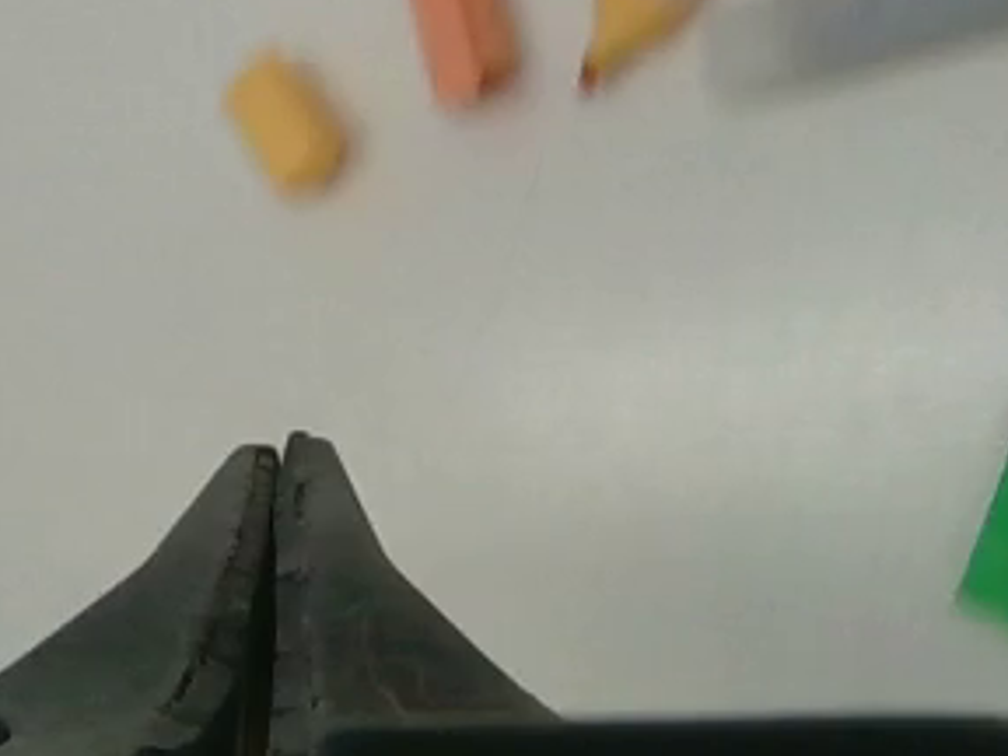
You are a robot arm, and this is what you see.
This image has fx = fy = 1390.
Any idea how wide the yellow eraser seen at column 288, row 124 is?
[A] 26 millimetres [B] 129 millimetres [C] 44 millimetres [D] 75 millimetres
A
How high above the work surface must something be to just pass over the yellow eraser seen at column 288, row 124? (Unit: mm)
16 millimetres
